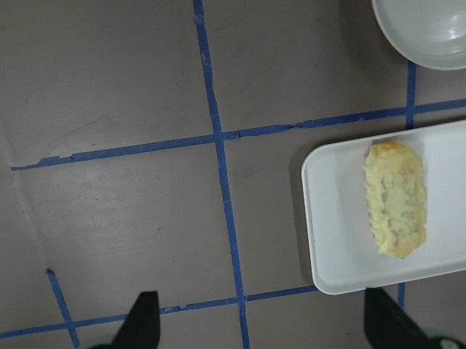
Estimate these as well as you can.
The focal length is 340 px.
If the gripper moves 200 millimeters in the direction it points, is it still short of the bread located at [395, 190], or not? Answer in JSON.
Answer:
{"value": true}
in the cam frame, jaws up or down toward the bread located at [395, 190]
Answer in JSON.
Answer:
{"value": "up"}
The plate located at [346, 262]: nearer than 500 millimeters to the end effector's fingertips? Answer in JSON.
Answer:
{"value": true}
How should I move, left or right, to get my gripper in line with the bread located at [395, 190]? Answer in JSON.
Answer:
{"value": "right"}
